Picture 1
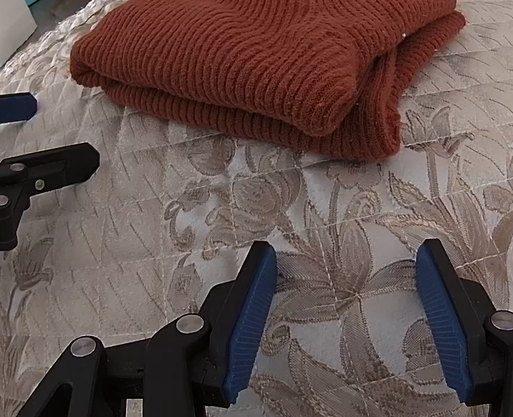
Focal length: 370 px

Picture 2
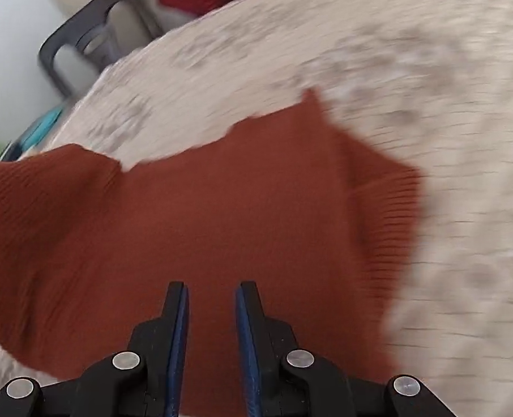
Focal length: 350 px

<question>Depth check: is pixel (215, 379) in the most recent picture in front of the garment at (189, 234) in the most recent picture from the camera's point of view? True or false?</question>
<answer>True.</answer>
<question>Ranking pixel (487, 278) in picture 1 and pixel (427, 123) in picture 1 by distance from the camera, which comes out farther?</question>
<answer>Pixel (427, 123) in picture 1.</answer>
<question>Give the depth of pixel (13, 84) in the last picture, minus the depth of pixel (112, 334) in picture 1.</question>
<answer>30.3 inches.</answer>
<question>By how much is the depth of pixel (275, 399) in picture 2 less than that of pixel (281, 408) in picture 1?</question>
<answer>1.4 inches.</answer>
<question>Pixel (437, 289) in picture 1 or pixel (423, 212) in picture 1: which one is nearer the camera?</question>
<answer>Pixel (437, 289) in picture 1.</answer>
